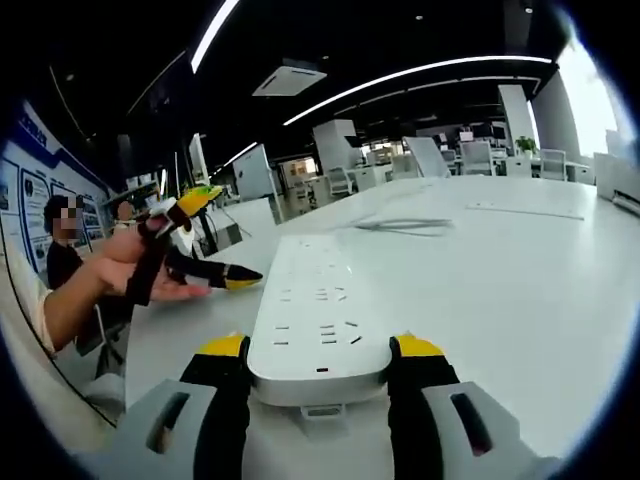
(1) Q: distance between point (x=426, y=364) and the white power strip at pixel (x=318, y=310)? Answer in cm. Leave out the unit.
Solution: 7.2
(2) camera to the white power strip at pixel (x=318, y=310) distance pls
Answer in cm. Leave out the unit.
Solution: 12.5
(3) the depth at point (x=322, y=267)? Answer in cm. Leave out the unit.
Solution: 18.5
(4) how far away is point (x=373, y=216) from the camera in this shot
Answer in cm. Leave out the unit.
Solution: 44.7
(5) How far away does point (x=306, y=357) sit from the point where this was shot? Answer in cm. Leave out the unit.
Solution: 8.8
